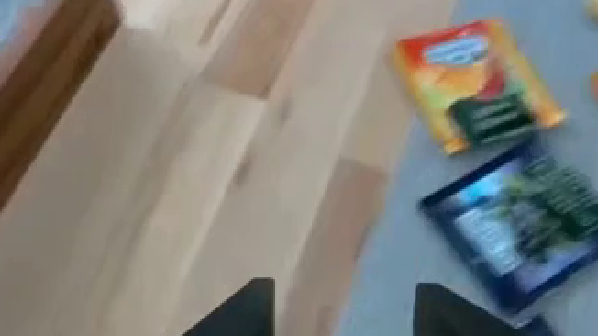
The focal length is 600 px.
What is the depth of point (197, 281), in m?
0.26
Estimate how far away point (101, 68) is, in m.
0.31
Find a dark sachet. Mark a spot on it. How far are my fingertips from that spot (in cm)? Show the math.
Where the fingertips would meet: pixel (357, 313), depth: about 11.0 cm
Dark sachet: pixel (523, 219), depth: about 27.5 cm
Ahead = object depth - fingertip depth = 27.5 - 11.0 = 16.5 cm
Right of the fingertips: about 9.3 cm
Down from the fingertips: about -1.4 cm
Total distance = sqrt(ahead^2 + right^2 + down^2) = sqrt(16.5^2 + 9.3^2 + (-1.4)^2) = 19.0 cm
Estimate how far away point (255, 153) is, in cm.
29.0
